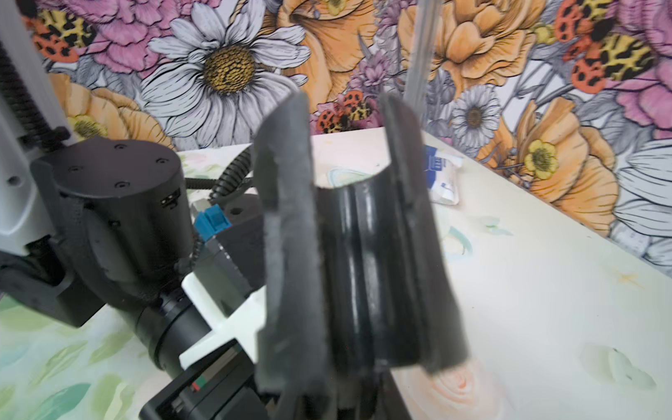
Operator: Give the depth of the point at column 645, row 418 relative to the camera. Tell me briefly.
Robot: The point at column 645, row 418 lies at roughly 0.211m from the camera.
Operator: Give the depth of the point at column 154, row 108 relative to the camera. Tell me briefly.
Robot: The point at column 154, row 108 lies at roughly 0.548m from the camera.
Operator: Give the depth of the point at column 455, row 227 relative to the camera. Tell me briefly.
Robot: The point at column 455, row 227 lies at roughly 0.392m from the camera.
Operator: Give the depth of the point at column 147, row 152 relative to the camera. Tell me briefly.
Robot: The point at column 147, row 152 lies at roughly 0.170m from the camera.
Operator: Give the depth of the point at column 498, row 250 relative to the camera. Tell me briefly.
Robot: The point at column 498, row 250 lies at roughly 0.357m from the camera.
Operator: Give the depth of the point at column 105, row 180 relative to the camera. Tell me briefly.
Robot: The point at column 105, row 180 lies at roughly 0.144m from the camera.
